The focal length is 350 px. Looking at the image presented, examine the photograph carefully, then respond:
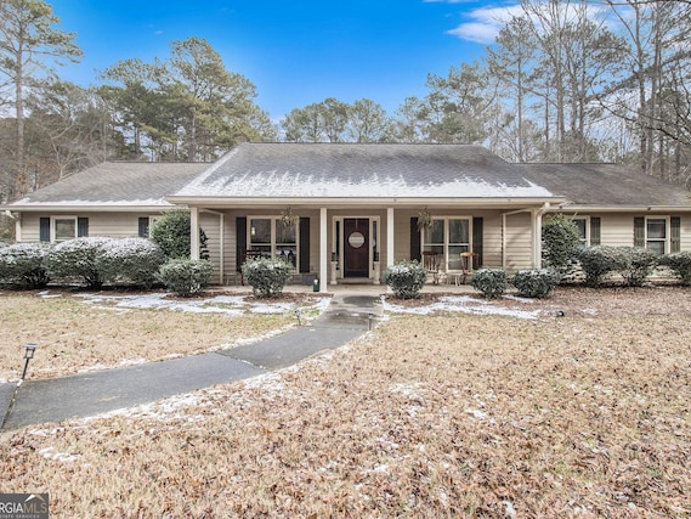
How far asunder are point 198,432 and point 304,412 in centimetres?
83

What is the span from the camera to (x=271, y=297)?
30.1 ft

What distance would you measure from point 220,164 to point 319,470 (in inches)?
439

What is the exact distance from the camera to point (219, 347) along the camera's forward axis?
16.8 ft

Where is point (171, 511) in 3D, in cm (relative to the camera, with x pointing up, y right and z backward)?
(-134, -92, -192)

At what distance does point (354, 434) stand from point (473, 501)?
983 millimetres

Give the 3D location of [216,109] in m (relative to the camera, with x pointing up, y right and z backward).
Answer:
(9.28, -7.95, -22.23)

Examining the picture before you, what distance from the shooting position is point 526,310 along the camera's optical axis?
7635 mm

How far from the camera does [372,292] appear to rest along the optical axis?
9.83 m

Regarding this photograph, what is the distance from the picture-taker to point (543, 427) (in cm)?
276

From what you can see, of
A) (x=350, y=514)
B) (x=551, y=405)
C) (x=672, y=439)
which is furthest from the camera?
(x=551, y=405)

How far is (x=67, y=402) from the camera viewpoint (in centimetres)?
325

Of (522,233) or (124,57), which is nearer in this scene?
(522,233)

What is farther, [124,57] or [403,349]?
[124,57]

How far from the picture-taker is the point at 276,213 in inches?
460

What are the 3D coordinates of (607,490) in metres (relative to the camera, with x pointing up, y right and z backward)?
(-1.38, 1.57, -2.03)

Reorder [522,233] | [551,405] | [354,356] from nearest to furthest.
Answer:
[551,405], [354,356], [522,233]

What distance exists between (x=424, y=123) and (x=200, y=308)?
20677mm

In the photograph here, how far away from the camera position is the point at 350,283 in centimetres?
1148

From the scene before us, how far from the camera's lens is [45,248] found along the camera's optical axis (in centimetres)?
1037

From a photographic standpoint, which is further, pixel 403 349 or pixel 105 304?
pixel 105 304

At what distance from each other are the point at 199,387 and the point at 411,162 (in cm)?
1047

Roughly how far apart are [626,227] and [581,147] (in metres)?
7.72
